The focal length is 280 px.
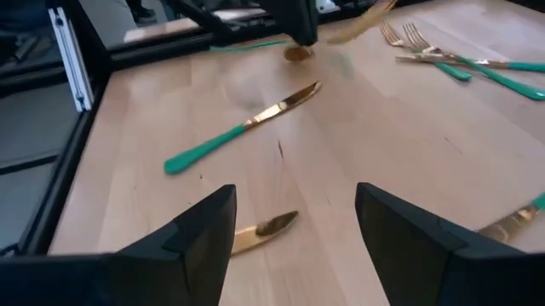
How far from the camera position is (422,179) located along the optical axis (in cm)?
25.2

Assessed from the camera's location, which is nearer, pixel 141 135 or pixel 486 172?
pixel 486 172

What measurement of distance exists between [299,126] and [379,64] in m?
0.173

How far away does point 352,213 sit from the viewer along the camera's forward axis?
0.237m

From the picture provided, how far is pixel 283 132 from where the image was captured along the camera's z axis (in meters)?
0.321

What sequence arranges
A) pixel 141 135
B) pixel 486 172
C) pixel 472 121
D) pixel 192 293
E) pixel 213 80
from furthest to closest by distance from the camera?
pixel 213 80
pixel 141 135
pixel 472 121
pixel 486 172
pixel 192 293

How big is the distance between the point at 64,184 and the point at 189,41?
1.009ft

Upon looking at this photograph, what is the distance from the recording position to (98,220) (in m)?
0.263

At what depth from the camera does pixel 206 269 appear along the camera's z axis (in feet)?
0.232

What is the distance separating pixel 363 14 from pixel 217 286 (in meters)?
0.558

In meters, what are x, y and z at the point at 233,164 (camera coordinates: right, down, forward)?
(-0.041, 0.012, 0.294)

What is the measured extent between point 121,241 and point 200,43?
364 millimetres

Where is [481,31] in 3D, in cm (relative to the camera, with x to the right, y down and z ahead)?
(33.0, -19.3, 43.2)

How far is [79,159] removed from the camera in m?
0.334

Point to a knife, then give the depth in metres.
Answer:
[243,126], 0.332 metres

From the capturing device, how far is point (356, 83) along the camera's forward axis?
1.216 feet

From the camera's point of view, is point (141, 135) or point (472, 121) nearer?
point (472, 121)

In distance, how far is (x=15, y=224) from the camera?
0.268m
